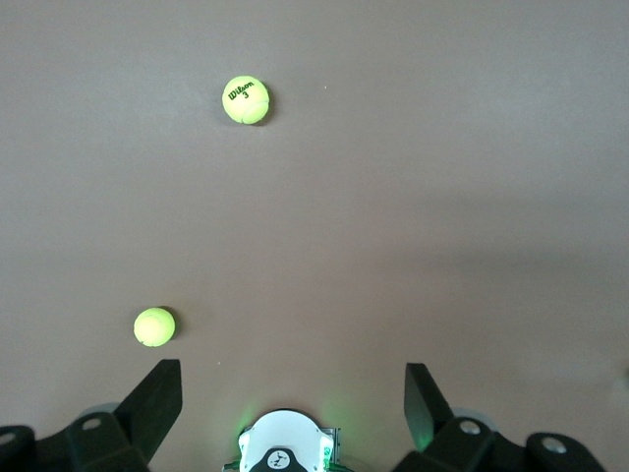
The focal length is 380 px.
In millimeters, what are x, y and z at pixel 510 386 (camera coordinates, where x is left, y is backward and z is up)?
(-370, -725, -281)

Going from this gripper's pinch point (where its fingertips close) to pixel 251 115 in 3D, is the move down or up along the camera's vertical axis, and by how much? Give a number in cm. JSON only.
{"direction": "up", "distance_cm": 24.7}

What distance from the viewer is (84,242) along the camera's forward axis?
67.2 centimetres

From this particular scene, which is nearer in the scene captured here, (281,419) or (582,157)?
(582,157)

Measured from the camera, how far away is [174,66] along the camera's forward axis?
23.44 inches

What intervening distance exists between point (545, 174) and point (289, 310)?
49.4 cm

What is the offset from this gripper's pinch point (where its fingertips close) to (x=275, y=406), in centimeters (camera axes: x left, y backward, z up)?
(7.2, -58.4, -26.6)

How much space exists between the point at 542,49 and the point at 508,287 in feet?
1.274

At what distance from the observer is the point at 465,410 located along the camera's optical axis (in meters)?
0.741

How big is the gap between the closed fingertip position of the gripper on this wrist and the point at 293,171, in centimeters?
50.1

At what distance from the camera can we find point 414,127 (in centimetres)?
61.0

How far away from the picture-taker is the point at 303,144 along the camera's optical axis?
621 millimetres

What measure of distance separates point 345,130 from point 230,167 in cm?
19.9

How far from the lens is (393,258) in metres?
0.666

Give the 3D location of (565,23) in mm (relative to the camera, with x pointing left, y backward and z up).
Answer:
(-372, -567, 326)

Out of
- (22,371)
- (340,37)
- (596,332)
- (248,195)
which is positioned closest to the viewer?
(340,37)

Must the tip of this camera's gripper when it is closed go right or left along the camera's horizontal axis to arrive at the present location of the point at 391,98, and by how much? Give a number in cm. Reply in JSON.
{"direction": "right", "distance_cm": 12.7}

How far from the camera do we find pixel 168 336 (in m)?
0.677

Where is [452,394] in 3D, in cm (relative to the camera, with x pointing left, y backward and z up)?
(-26.1, -73.2, -29.9)

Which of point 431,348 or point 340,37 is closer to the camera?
point 340,37

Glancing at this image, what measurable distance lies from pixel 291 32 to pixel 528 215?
488mm

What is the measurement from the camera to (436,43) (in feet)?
1.898

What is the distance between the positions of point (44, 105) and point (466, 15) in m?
0.681

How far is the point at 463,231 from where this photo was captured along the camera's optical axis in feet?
2.138

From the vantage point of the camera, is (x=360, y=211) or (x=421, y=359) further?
(x=421, y=359)

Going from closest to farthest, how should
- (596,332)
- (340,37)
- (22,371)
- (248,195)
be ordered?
(340,37) < (248,195) < (596,332) < (22,371)

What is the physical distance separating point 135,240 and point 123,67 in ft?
0.930
